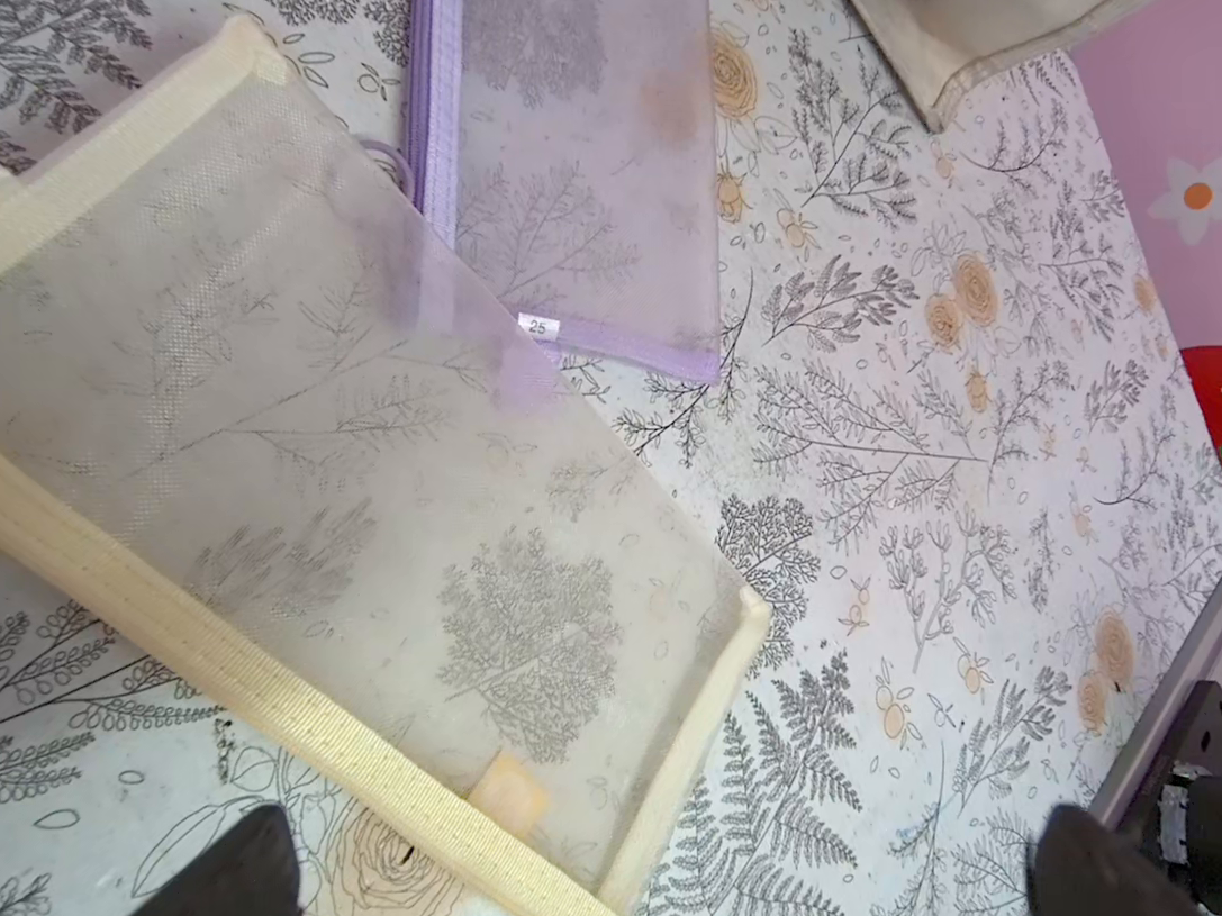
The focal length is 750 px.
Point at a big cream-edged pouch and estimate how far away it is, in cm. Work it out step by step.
Location: (182, 363)
Opposite edges: (173, 667), (453, 257)
Span in the image = √((453 − 173)² + (667 − 257)²) = 496 px
Real span ≈ 12.2 cm
Depth = focal length × real span ÷ span in the image = 750 × 12.2 ÷ 496 = 18.4 cm
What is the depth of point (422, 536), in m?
0.208
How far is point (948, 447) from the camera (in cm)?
35.9
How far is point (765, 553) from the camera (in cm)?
28.0
